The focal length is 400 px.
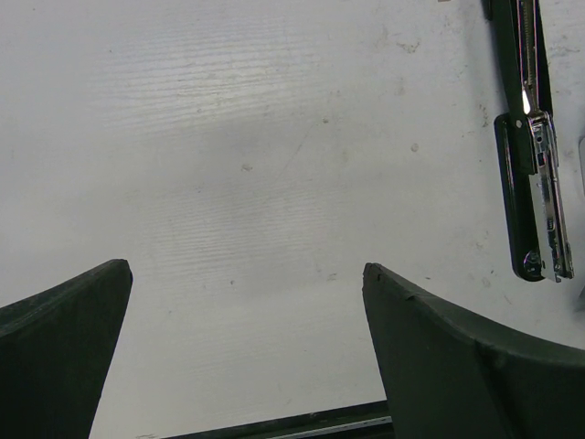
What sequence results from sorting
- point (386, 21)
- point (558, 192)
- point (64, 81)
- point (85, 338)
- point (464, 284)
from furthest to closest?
point (464, 284) → point (558, 192) → point (386, 21) → point (64, 81) → point (85, 338)

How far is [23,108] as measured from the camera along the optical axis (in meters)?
0.278

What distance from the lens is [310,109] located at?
310 millimetres

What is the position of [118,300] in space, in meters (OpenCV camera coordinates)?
(-0.060, 0.028, 0.131)

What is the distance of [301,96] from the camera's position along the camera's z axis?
30.6 cm

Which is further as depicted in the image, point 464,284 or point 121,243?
point 464,284

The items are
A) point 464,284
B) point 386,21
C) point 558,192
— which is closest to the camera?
point 386,21

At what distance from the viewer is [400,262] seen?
35.5cm

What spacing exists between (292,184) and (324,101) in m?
0.069

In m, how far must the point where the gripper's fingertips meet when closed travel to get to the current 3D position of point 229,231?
0.181

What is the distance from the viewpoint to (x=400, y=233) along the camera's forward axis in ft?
1.142

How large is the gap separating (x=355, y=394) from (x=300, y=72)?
0.974 feet

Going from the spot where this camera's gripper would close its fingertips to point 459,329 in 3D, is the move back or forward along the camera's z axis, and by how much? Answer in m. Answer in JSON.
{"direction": "back", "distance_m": 0.063}

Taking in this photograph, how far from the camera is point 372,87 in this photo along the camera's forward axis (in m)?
0.313

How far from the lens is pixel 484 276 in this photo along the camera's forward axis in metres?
0.371

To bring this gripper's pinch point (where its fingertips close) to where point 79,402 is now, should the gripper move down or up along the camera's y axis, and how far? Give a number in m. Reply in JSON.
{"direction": "down", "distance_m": 0.032}

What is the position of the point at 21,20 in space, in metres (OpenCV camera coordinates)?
(-0.192, -0.141, 0.263)

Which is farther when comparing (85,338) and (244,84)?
(244,84)

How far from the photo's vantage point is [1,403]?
0.232ft

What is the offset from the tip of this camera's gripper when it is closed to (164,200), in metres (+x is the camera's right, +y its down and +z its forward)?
(-0.085, -0.034, 0.162)

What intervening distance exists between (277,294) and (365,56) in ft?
0.671

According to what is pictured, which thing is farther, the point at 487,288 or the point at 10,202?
the point at 487,288

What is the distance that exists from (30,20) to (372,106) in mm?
258

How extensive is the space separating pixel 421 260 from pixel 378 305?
0.243m

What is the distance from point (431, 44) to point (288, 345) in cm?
27.6

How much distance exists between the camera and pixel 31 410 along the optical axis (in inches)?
3.18

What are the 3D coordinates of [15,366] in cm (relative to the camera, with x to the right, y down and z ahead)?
(-5.6, 3.0, 7.5)
